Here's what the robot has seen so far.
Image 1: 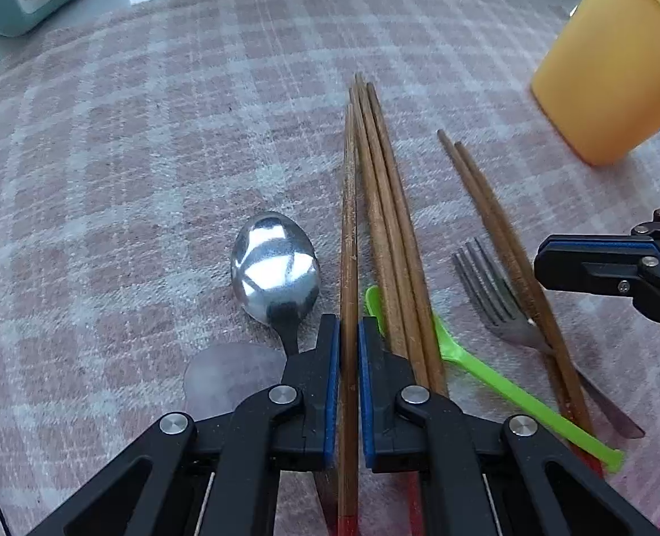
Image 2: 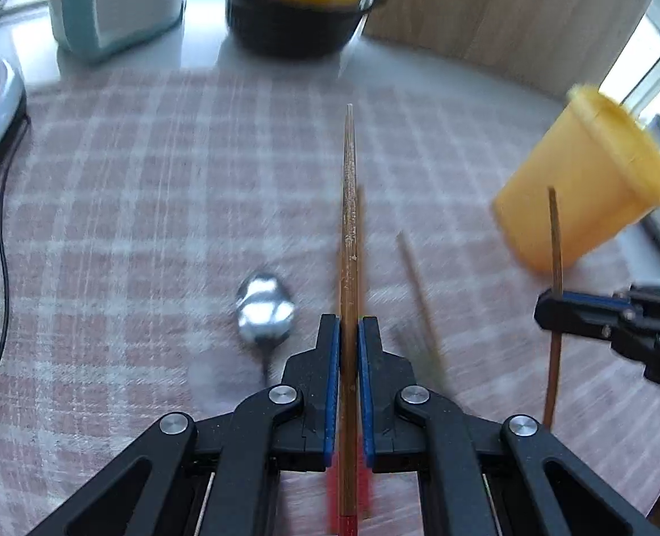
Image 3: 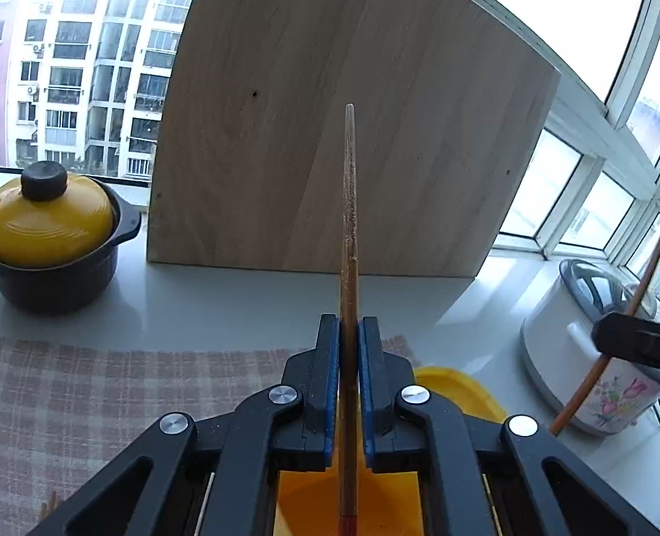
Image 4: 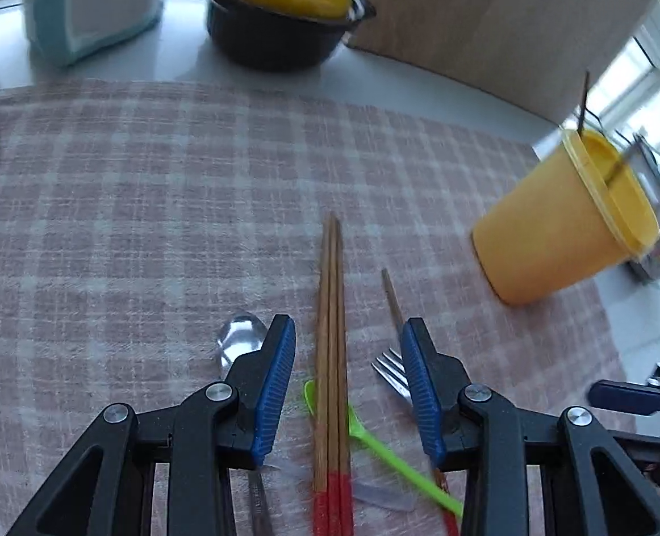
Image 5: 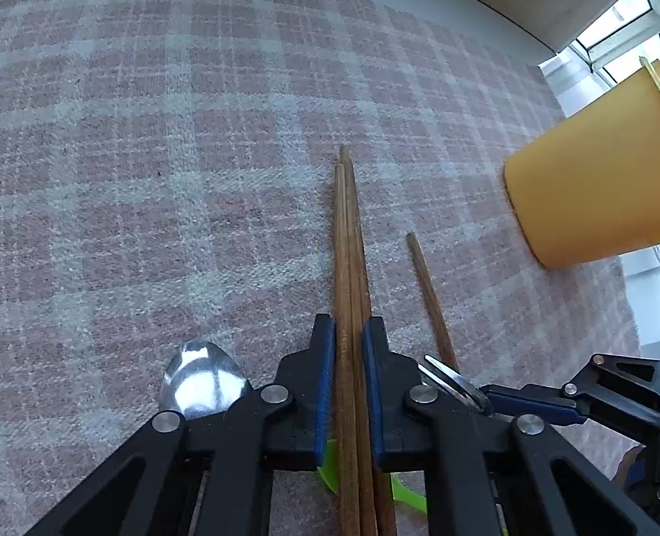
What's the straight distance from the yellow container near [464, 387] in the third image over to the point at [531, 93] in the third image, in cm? 48.5
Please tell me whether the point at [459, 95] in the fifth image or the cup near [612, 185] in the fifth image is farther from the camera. point at [459, 95] in the fifth image
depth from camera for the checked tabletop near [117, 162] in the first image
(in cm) 14.4
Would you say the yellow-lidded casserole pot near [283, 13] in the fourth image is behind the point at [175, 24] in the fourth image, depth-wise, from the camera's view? No.
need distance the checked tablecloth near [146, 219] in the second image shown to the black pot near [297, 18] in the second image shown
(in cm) 22.8
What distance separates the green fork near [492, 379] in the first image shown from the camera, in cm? 13.3
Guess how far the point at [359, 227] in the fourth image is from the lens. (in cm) 26.6
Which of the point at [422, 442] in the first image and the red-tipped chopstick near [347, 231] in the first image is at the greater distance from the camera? red-tipped chopstick near [347, 231] in the first image
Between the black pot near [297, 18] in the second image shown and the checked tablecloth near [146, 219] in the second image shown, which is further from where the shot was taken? black pot
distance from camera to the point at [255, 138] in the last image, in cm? 13.9
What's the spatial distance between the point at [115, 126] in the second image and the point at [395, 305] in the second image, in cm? 25.3
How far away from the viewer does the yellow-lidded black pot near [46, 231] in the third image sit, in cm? 22.3
